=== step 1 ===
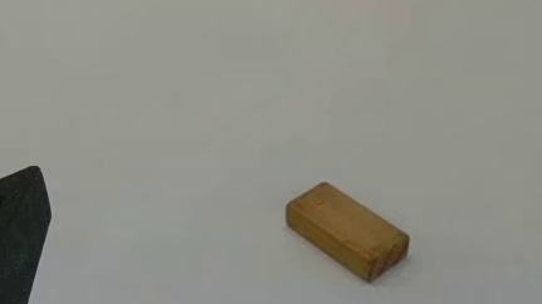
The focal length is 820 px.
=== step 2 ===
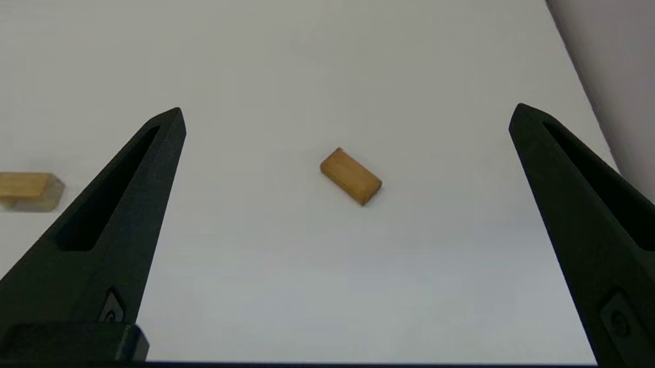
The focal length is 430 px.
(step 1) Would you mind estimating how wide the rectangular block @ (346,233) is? roughly 3.2 cm
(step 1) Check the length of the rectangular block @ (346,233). roughly 6.0 cm
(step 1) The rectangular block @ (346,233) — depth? roughly 39.6 cm
